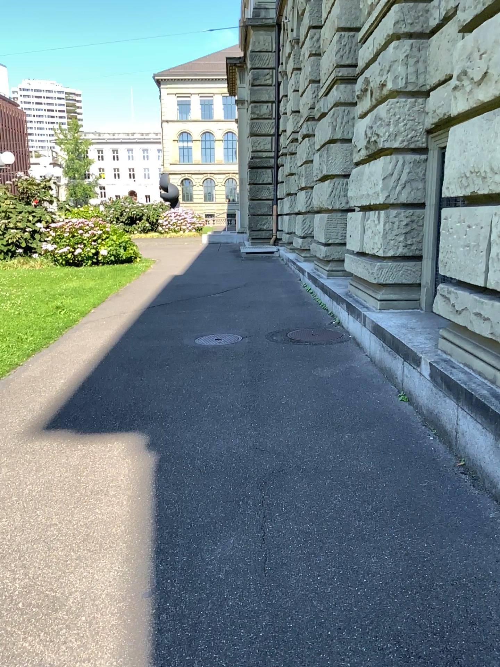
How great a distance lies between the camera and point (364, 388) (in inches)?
175

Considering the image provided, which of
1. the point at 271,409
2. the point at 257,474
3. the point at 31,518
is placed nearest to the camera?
the point at 31,518

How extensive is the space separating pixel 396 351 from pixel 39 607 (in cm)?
344

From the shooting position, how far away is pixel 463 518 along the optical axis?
103 inches

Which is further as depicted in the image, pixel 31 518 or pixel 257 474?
pixel 257 474

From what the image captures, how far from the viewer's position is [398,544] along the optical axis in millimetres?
2432

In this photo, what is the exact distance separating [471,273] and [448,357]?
0.59 m

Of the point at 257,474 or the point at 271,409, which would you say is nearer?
the point at 257,474

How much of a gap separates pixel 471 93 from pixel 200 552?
2890 mm

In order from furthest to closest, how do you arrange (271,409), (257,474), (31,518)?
(271,409) > (257,474) > (31,518)

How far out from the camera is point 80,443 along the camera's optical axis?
12.0 ft

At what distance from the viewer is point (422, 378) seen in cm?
392

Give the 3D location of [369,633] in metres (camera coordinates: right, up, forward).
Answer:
(0.42, -1.08, 1.95)

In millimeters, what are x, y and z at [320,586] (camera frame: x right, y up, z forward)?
(282, -1026, 2193)

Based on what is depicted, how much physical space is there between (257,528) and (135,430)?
1495mm

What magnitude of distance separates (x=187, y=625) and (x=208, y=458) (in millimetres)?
1375

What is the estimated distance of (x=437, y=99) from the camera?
185 inches

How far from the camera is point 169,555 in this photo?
8.03ft

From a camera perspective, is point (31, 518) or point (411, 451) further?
point (411, 451)

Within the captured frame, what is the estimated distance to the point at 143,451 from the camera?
3.51 m

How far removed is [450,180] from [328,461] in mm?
1880

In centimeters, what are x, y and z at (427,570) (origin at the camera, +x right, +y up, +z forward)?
(72, -99, 225)

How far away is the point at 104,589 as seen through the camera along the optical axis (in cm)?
223
